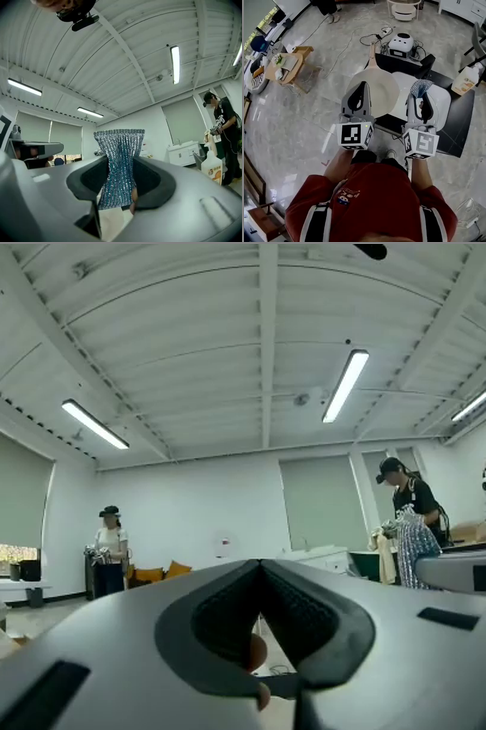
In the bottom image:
The point at (152, 560) has a depth from the camera of 2.9 m.
The ribbed white ceiling near (266, 308) has a depth from the camera of 0.9 m.
The point at (363, 522) has a depth from the camera of 2.9 m.
